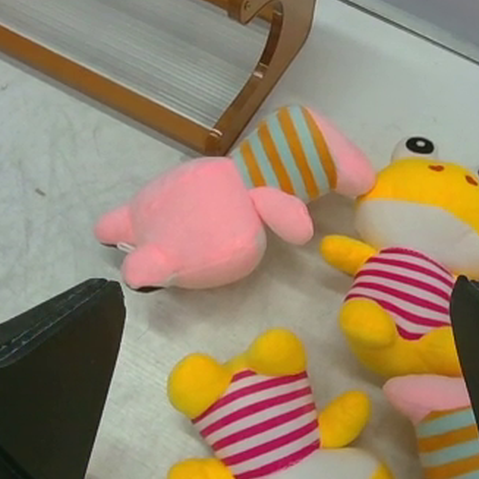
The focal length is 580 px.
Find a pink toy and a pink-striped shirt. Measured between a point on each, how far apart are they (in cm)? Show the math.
Pink toy: pixel (194, 230), depth ≈ 40.1 cm
Pink-striped shirt: pixel (402, 279), depth ≈ 41.5 cm
Difference in the image plane ≈ 15.1 cm
Depth difference = 41.5 - 40.1 = 1.4 cm
Total distance = √(difference in the image plane² + depth difference²) = √(15.1² + 1.4²) = 15.2 cm
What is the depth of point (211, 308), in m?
0.463
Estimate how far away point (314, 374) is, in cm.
44.5
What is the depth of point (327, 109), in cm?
56.2
